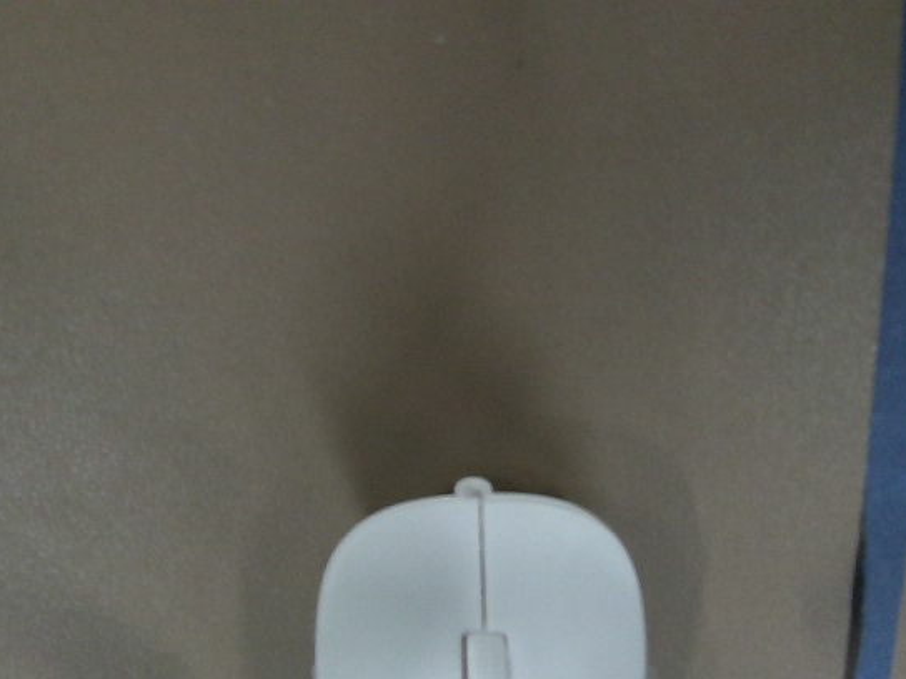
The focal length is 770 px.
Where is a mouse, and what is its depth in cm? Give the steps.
Position in the image: (483, 633)
Opposite edges: (315, 638), (645, 638)
Apparent span = 645 - 315 = 330 px
Physical span ≈ 5.6 cm
Distance = focal length * physical span / apparent span = 770 * 5.6 / 330 = 13.1 cm
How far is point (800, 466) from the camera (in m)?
0.14
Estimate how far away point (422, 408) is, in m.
0.13
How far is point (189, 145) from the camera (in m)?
0.11
